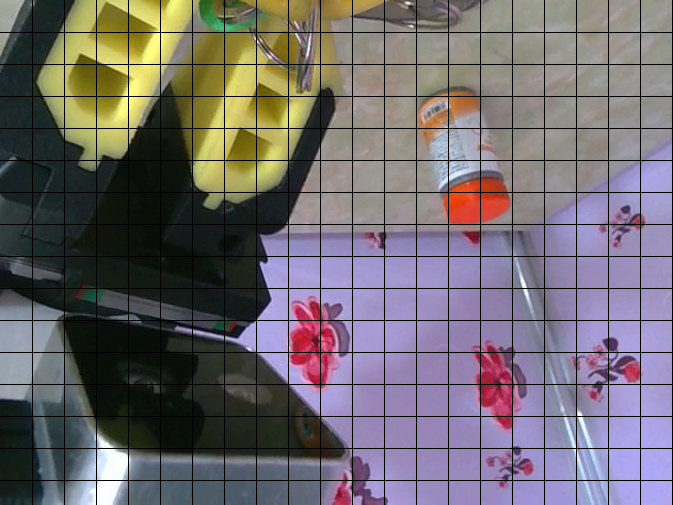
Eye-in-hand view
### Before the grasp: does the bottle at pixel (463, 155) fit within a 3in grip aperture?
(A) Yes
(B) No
A

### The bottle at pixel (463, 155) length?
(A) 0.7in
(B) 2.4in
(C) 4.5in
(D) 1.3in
C

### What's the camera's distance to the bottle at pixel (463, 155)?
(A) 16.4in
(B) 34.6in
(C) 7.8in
A

